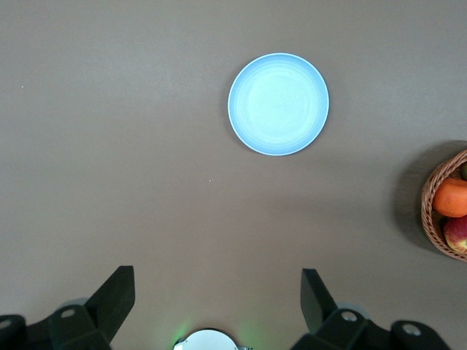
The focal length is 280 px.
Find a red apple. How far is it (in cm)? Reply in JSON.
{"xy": [454, 230], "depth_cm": 54.3}
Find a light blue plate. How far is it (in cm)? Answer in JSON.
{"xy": [278, 96], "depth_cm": 57.4}
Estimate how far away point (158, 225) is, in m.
0.664
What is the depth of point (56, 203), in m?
0.666
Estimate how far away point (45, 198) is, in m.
0.665
